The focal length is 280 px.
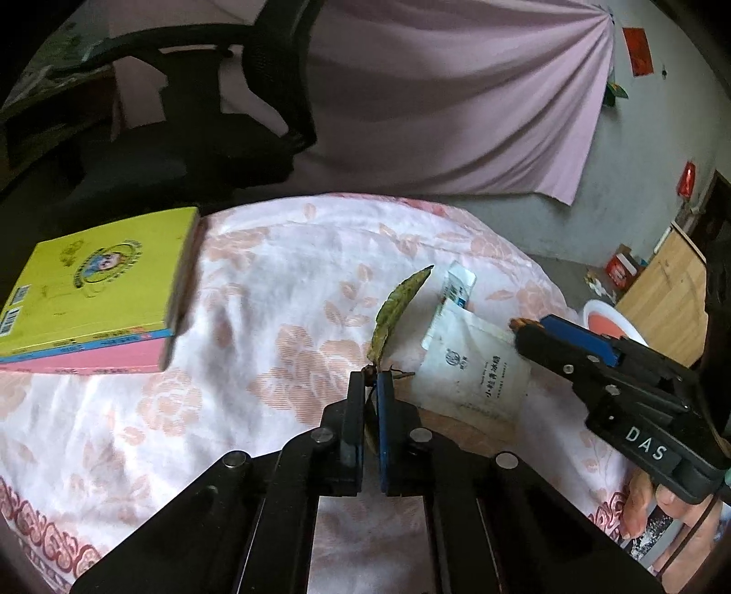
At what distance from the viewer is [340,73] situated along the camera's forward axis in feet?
1.924

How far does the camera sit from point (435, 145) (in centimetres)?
82.9

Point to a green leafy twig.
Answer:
(397, 306)

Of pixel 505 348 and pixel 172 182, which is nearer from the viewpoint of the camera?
pixel 505 348

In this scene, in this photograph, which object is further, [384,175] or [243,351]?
[384,175]

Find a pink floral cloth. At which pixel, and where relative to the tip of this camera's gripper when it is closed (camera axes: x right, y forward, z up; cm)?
(283, 292), offset (-4.6, 2.2, 4.4)

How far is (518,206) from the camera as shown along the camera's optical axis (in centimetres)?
114.8

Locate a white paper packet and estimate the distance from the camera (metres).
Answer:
(474,365), 0.141 metres

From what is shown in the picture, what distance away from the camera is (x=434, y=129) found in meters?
0.784

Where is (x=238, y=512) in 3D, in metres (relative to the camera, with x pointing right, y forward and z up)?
(-0.029, 0.046, -0.046)

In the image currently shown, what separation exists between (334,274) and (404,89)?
825 mm

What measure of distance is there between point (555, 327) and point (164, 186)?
43.0cm

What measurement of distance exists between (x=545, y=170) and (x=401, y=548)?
55.22 inches

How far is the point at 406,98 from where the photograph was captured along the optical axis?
68.5 cm

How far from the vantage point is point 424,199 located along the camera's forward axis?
104.4 cm

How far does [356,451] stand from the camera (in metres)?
0.071

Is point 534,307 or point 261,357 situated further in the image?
point 534,307

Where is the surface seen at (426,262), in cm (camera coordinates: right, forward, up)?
(4.2, 19.6, 3.3)

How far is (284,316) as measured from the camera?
0.144m

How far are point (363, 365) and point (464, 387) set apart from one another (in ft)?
0.175
